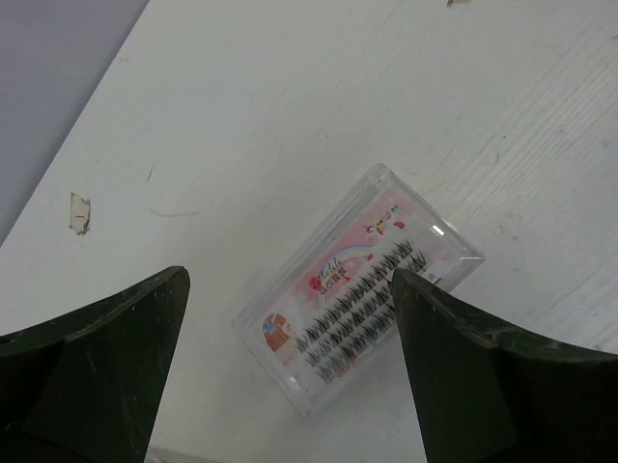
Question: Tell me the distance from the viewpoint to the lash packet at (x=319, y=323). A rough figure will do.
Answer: 20cm

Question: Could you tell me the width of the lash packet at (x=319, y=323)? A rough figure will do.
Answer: 6cm

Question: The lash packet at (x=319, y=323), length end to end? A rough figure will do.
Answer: 12cm

